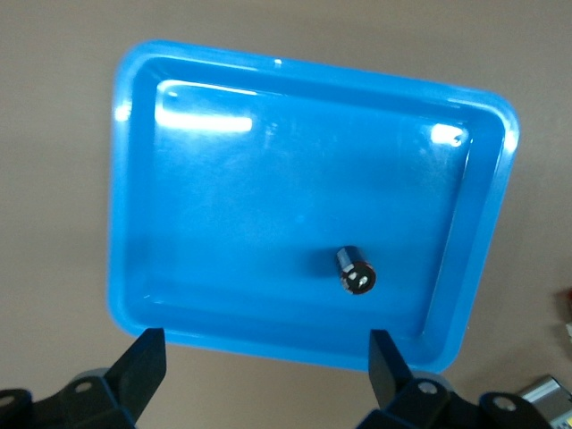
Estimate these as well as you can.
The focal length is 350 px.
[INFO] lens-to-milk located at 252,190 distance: not visible
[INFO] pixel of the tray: 134,180
